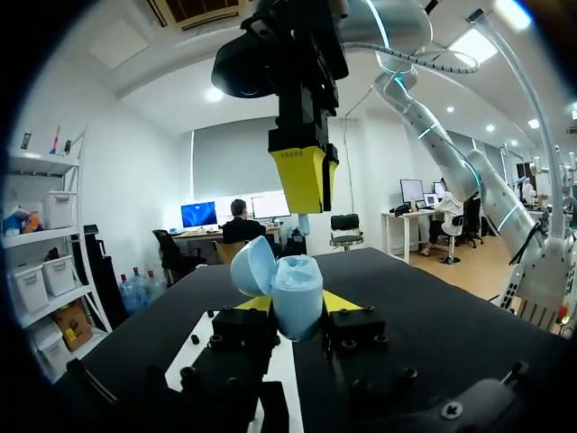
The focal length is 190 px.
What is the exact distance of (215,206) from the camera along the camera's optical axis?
8.889 ft

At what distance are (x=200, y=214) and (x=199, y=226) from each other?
196 mm

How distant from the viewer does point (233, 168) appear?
2.84 m

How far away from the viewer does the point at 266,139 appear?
2850 millimetres

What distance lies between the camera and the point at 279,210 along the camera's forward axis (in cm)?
272.1

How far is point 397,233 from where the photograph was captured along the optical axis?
105.80 inches

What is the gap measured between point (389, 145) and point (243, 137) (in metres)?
2.41

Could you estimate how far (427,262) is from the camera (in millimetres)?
2119

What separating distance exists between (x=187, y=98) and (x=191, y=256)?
6.643 ft

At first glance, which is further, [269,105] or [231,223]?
[269,105]

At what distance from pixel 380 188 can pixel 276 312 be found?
2.96 metres

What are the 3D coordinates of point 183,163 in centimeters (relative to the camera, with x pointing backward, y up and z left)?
(-280.1, 99.1, 200.0)

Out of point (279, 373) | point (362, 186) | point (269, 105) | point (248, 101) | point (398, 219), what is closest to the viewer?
point (279, 373)

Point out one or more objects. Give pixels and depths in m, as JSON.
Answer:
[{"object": "open case", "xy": [287, 291], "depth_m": 0.084}]

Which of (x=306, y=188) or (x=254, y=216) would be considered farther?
(x=254, y=216)

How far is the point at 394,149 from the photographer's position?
2702 mm

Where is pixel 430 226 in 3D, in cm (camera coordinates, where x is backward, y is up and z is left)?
(-230.2, -9.8, -195.7)

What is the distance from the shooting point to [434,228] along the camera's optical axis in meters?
2.21
